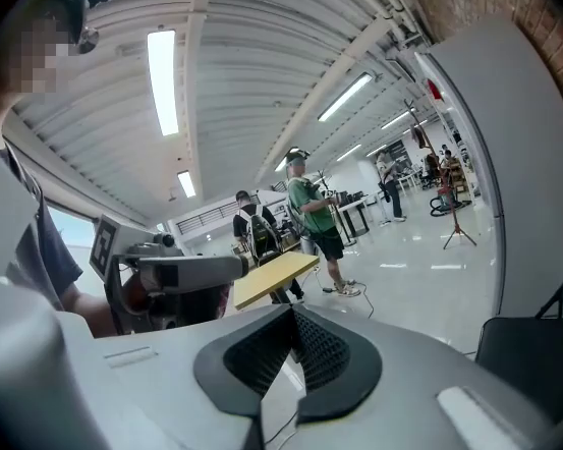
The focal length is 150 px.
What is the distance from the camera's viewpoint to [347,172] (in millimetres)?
3904

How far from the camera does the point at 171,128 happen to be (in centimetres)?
123.1

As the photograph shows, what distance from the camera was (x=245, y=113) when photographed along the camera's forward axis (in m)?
1.97

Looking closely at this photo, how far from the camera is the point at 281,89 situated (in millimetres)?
1731

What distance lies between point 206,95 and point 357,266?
2.92 metres

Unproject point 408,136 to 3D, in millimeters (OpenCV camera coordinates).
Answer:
(3891, -2771, 3506)

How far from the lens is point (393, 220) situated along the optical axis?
2.82 meters

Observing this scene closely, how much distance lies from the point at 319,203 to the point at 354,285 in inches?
41.66

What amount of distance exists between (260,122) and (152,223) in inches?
132.29

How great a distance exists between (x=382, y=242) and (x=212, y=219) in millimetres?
3818

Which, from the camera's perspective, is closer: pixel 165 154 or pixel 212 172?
pixel 165 154

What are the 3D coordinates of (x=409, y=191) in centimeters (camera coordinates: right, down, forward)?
(397.8, -105.7, 385.3)

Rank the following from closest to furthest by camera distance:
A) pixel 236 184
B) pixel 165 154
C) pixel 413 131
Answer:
pixel 413 131
pixel 165 154
pixel 236 184

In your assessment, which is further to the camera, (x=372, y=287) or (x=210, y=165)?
(x=210, y=165)

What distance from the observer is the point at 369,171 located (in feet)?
12.35

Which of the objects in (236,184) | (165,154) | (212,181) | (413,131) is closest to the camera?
(413,131)

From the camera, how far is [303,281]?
230.2 cm

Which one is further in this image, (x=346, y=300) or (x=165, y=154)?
(x=165, y=154)

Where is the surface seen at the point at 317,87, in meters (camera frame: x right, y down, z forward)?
(0.499, -2.063, 1.811)

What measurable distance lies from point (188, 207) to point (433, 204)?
5348mm

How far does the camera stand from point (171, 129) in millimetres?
1241

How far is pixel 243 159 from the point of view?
310.3 centimetres

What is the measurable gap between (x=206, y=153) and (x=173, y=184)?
36.01 inches
